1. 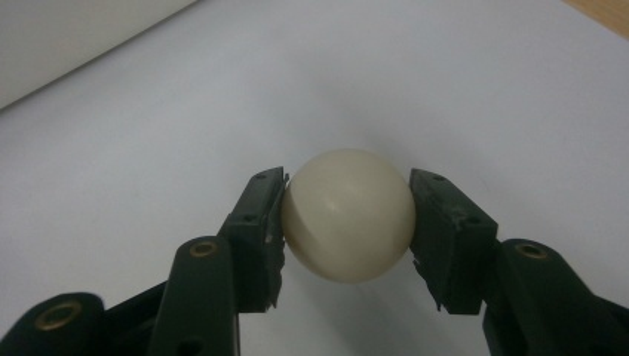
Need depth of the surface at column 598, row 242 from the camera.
157 mm.
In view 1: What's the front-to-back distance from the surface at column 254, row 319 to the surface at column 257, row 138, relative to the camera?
35 mm.
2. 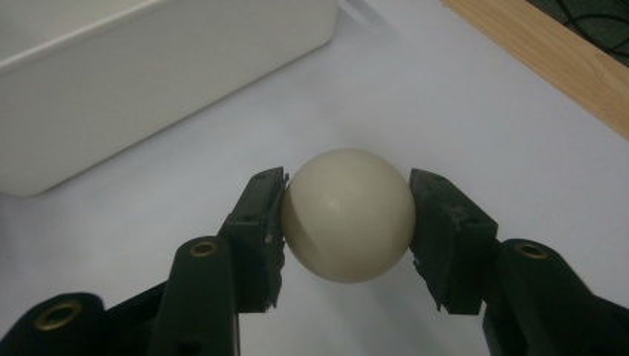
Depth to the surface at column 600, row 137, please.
238 mm.
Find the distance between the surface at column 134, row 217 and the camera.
211 mm.
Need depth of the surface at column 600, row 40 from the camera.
1194 mm.
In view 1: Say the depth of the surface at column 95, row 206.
168 mm.
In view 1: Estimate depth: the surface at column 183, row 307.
52 mm.
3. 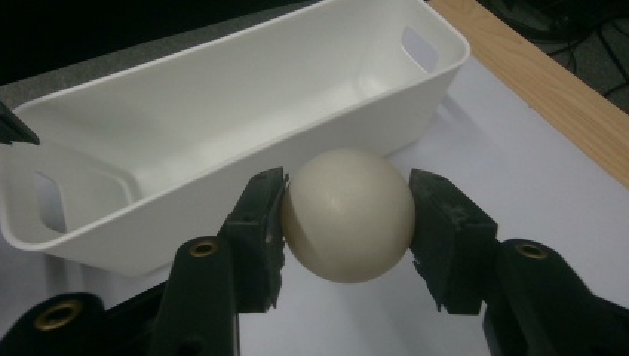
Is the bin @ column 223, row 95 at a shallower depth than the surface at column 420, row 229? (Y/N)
N.
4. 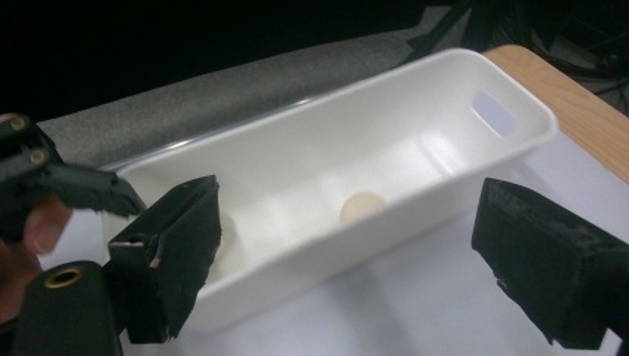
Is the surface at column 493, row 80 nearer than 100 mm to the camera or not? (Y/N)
N.
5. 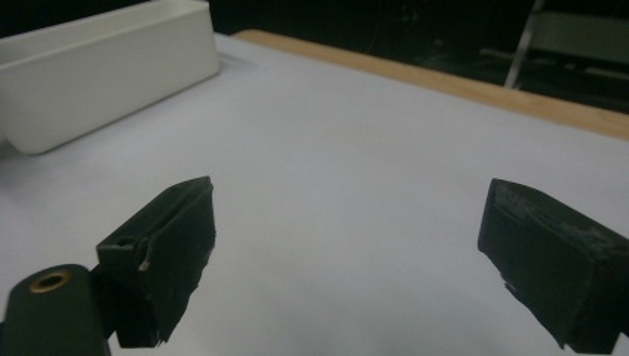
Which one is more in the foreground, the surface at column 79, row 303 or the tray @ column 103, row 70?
The surface at column 79, row 303.
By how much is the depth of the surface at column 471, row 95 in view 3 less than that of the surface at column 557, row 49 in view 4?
1020 mm.
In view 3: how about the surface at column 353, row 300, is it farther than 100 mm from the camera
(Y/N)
Y.
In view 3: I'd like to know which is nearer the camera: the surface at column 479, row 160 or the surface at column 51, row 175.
The surface at column 51, row 175.
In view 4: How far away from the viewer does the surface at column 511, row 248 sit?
77 mm.
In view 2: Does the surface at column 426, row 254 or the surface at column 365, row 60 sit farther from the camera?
The surface at column 365, row 60.
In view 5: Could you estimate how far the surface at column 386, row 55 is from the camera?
1808 mm.
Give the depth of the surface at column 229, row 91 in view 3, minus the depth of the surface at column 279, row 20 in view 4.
-893 mm.
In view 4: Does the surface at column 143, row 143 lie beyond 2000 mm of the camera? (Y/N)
N.
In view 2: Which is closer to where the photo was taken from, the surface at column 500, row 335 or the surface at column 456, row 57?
The surface at column 500, row 335.
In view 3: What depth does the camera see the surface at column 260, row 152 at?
173 mm.
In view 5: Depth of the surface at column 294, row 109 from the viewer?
395 mm.
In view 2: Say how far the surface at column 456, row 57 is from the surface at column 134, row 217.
278 mm.
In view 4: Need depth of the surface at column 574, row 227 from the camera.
64 mm.
